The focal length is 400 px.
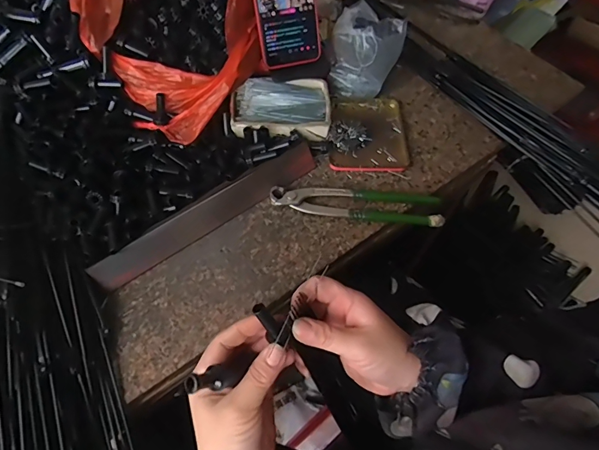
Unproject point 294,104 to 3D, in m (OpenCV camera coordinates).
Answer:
(-0.008, -0.162, 0.522)

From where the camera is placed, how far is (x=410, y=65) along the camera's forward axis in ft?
1.943

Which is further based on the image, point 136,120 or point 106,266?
point 136,120

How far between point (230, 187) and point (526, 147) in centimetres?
38.0

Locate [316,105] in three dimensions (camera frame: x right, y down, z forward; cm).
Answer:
(2.3, -16.3, 53.2)

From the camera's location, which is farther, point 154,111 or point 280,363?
point 154,111

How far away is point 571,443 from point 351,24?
0.488 meters

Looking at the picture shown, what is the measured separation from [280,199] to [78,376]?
0.267 meters

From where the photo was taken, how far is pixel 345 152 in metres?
0.515

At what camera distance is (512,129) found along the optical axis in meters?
0.530

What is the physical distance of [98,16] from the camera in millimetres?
442

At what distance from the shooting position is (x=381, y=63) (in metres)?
0.554

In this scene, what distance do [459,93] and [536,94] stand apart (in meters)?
0.114

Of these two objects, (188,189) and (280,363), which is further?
(188,189)

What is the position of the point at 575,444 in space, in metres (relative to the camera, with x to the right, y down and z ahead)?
(0.149, 0.118, 0.235)

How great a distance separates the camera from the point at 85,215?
1.362 feet

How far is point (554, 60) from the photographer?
148.9 centimetres

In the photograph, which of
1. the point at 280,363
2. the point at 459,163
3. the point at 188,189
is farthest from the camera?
the point at 459,163

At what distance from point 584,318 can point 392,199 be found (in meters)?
0.209

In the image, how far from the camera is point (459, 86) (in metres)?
0.557

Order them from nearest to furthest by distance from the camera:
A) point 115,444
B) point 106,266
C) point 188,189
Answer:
point 115,444 → point 106,266 → point 188,189

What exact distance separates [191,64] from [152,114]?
7.8cm

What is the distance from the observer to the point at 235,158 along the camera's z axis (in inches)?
19.01
